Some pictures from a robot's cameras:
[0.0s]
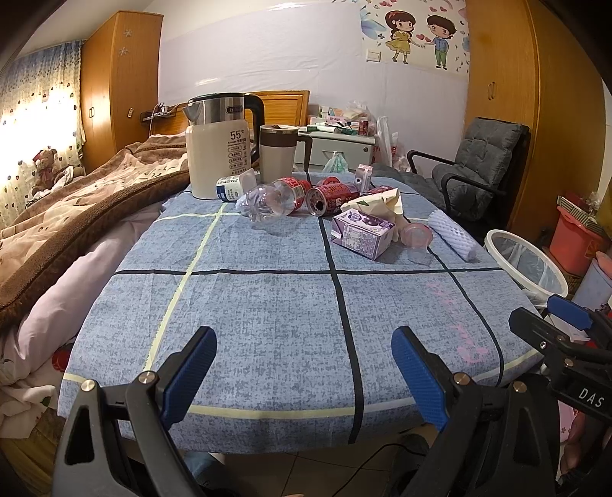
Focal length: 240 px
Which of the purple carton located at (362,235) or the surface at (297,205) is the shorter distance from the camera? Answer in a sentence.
Of the purple carton located at (362,235) and the surface at (297,205), nearest the camera position is the purple carton located at (362,235).
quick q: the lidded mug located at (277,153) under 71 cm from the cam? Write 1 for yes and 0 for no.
1
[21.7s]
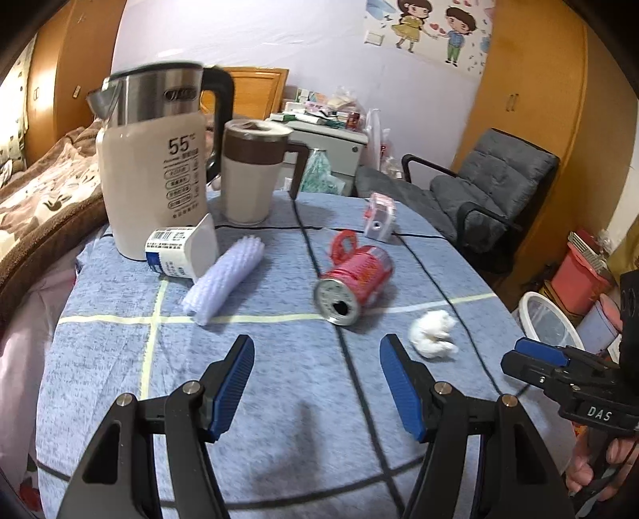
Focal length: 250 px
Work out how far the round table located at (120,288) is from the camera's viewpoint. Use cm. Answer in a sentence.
From the viewpoint of this photo, the round table located at (120,288) is 19.6 cm away.
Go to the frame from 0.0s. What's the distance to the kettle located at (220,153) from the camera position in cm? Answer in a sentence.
The picture puts the kettle located at (220,153) at a depth of 40.0 cm.
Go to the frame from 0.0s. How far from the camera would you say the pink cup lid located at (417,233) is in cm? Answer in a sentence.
The pink cup lid located at (417,233) lies at roughly 29.5 cm from the camera.
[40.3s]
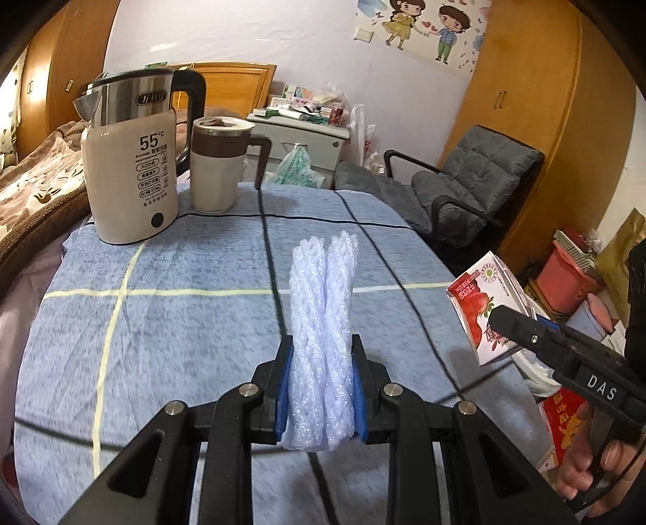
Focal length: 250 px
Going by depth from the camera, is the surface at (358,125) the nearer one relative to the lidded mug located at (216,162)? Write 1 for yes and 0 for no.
0
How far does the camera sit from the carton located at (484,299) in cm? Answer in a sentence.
Relative to the camera, the carton located at (484,299) sits at a depth of 15.2 cm.
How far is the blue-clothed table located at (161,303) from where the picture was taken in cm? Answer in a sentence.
The estimated depth of the blue-clothed table located at (161,303) from the camera is 20.5 cm.
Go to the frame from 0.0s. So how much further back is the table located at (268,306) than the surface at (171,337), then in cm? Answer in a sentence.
From the viewpoint, the table located at (268,306) is farther than the surface at (171,337) by approximately 4.0 cm.
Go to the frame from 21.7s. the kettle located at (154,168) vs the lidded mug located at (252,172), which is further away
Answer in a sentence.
Looking at the kettle located at (154,168) and the lidded mug located at (252,172), the one further back is the lidded mug.
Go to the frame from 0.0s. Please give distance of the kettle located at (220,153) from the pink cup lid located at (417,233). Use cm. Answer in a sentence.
Measured in 3D, the distance from the kettle located at (220,153) to the pink cup lid located at (417,233) is 37.5 cm.
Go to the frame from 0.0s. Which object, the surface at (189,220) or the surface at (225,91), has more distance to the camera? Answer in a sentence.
Of the surface at (189,220) and the surface at (225,91), the camera is farther from the surface at (225,91).
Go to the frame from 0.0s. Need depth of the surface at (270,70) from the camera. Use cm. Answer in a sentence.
The distance between the lens and the surface at (270,70) is 122.9 cm.
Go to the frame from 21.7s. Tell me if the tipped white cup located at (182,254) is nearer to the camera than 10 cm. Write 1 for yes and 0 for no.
0
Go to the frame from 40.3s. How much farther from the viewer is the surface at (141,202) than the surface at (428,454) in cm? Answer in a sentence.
Compared with the surface at (428,454), the surface at (141,202) is farther from the lens by 18.8 cm.
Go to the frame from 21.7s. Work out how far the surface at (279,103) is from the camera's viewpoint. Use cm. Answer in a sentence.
The distance between the lens and the surface at (279,103) is 102.0 cm.
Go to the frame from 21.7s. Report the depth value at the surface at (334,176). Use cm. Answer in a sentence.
Along the camera's viewing axis, the surface at (334,176) is 89.7 cm out.
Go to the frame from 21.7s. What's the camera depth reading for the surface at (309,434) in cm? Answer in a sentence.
The surface at (309,434) has a depth from the camera of 14.5 cm.
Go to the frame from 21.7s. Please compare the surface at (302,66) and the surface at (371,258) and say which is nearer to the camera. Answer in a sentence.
The nearer to the camera, of the surface at (302,66) and the surface at (371,258), is the surface at (371,258).
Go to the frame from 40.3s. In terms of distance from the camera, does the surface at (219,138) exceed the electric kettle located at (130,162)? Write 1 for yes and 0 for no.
1
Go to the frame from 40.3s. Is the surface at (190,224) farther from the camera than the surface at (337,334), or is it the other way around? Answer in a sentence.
Of the two, the surface at (190,224) and the surface at (337,334), the farther is the surface at (190,224).
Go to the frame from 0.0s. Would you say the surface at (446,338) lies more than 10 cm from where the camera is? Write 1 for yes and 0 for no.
1
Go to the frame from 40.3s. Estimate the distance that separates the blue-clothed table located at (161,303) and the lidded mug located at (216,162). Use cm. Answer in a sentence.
The distance of the blue-clothed table located at (161,303) from the lidded mug located at (216,162) is about 19.6 cm.
